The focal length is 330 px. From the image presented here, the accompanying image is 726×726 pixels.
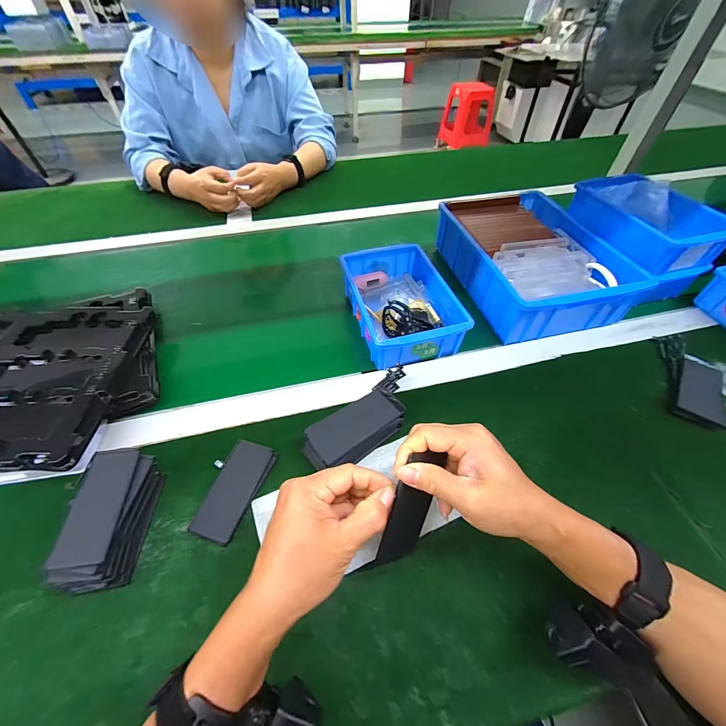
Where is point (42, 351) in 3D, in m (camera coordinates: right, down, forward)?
(-0.410, -0.015, 0.417)

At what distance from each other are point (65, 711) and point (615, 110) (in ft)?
5.788

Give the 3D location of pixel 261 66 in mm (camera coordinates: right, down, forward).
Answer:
(-242, -704, 776)

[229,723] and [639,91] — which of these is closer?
[229,723]

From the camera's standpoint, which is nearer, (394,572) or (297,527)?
(297,527)

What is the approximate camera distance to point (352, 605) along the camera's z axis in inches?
10.96

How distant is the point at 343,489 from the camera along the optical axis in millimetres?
244

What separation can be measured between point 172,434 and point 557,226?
67.4 centimetres

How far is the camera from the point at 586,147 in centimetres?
90.3

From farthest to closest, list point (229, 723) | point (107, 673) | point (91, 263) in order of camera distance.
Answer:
1. point (91, 263)
2. point (107, 673)
3. point (229, 723)

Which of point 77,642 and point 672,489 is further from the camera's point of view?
point 672,489

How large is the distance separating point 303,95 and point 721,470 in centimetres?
107.4

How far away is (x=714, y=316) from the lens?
1.672 feet

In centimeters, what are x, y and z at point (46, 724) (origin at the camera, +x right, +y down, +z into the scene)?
(-22.9, 26.2, 23.6)

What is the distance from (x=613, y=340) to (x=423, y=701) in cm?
48.2

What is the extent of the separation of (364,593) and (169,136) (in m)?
1.047

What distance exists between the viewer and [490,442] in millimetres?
236

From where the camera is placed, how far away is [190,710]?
18.6 cm

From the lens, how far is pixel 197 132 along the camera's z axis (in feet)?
2.774

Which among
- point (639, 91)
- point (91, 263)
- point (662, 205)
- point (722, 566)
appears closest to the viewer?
point (722, 566)

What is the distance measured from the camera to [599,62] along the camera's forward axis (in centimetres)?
107.6

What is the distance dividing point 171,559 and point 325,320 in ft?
1.371

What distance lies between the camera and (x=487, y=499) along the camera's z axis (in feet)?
0.725
